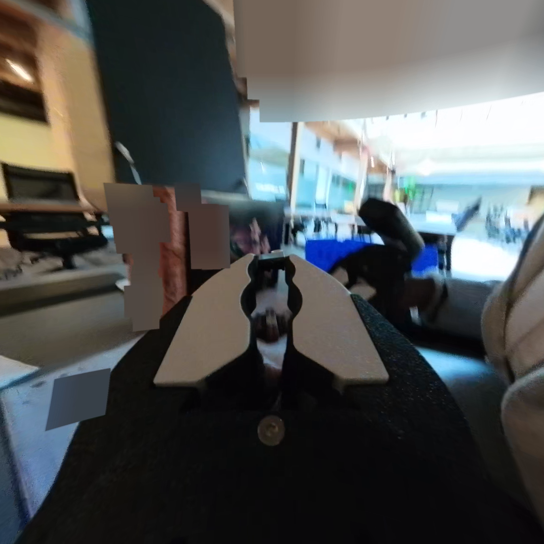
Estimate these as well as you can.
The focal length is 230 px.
Along the camera's viewing axis, pixel [511, 235] is 165.6 in out.
The camera is separated from pixel [53, 313] by 13.2 in.
Looking at pixel [325, 297] and pixel [10, 505], what sits nearer the lens is pixel [325, 297].
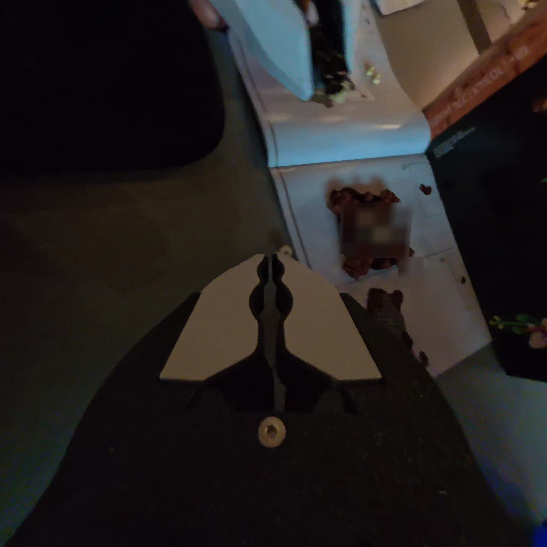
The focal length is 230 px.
Along the camera's viewing axis, pixel [371, 333] is 3.0 in out.
The camera is separated from pixel [440, 168] by 8.9 in.
Looking at pixel [97, 13] and pixel [456, 257], what sits nearer the lens is pixel [97, 13].
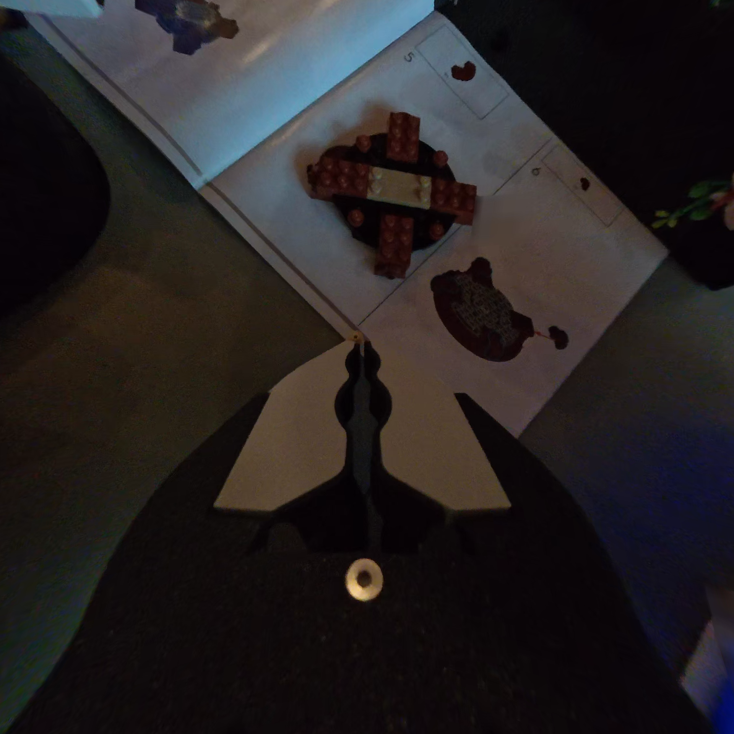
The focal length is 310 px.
Along the camera's viewing axis, pixel [174, 18] is 6.2 in out.
The camera is separated from pixel [654, 12] by 4.9 in.
